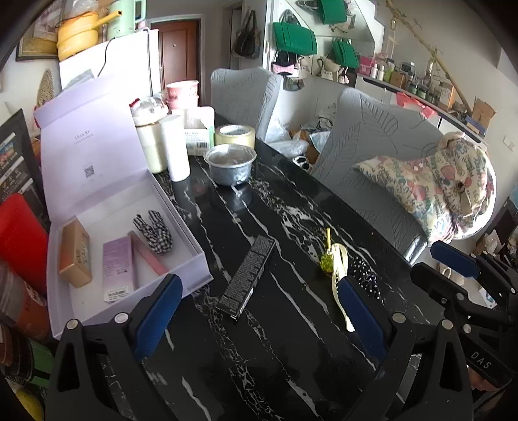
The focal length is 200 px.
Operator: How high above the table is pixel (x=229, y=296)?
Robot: Relative to the table, the height of pixel (x=229, y=296) is 19 mm.
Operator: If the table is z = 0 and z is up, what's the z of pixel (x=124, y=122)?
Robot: Pixel (x=124, y=122) is 137 mm above the table.
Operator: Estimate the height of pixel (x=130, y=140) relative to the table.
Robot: Relative to the table, the height of pixel (x=130, y=140) is 106 mm.
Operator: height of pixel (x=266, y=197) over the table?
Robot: Relative to the table, the height of pixel (x=266, y=197) is 0 mm.
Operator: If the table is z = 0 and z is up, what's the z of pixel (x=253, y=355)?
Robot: Relative to the table, the height of pixel (x=253, y=355) is 0 mm.
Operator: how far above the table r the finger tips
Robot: To bring its tips level with the table, the hand must descend 110 mm.
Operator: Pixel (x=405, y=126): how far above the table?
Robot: Relative to the table, the height of pixel (x=405, y=126) is 152 mm.
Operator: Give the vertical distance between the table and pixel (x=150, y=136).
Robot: Relative to the table, the height of pixel (x=150, y=136) is 95 mm.
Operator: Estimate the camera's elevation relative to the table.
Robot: The lens's height over the table is 227 mm.
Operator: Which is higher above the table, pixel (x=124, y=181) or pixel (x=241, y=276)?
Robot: Of pixel (x=124, y=181) and pixel (x=241, y=276), pixel (x=124, y=181) is higher.
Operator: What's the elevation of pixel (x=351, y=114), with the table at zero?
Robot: Measured up from the table, pixel (x=351, y=114) is at 119 mm.
